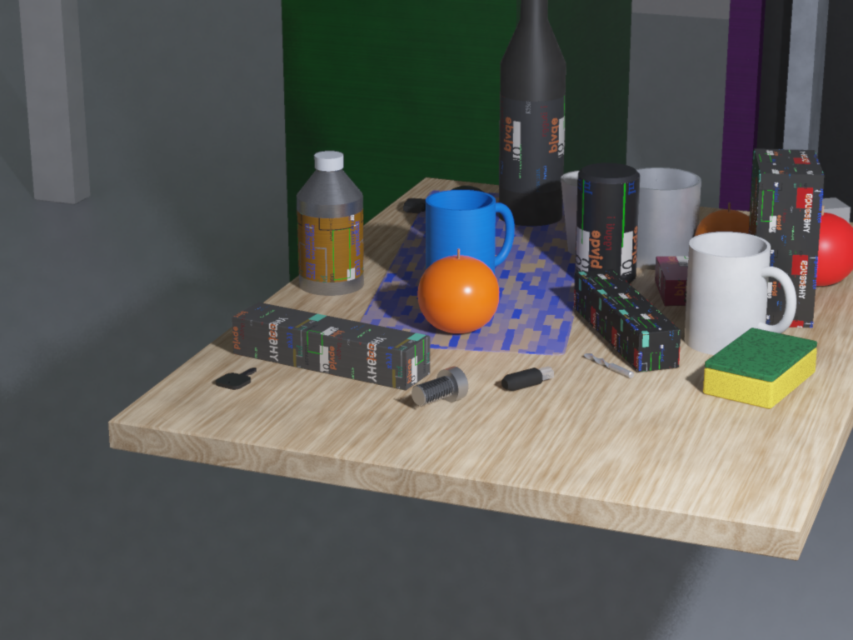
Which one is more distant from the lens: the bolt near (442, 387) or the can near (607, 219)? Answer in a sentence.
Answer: The can is further away.
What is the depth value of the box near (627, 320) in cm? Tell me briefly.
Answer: Around 185 centimeters.
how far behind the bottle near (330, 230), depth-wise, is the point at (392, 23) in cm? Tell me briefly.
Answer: Roughly 154 centimeters.
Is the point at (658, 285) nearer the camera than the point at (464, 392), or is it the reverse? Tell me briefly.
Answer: Looks like the point at (464, 392).
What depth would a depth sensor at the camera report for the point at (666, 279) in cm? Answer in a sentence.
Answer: That's 200 centimeters.
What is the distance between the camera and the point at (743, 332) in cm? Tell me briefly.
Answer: 187 centimeters from the camera.
